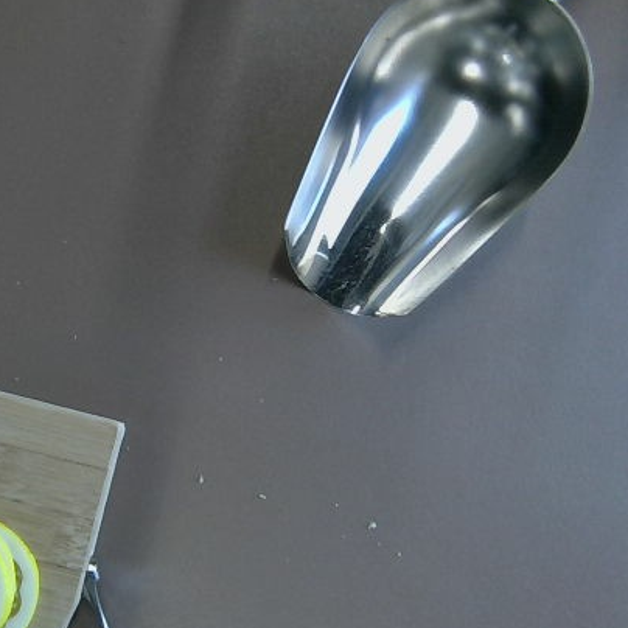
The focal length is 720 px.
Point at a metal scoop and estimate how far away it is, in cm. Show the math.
Location: (462, 100)
Edge pixels: (340, 86), (539, 186)
Size in pixels = sqrt((539 - 340)^2 + (186 - 86)^2) = 223 px
Actual size: about 9.7 cm
Distance from the camera = focal length * actual size / size in pixels = 720 * 9.7 / 223 = 31.3 cm
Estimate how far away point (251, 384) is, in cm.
33.0
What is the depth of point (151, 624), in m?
0.325
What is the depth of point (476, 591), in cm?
32.8
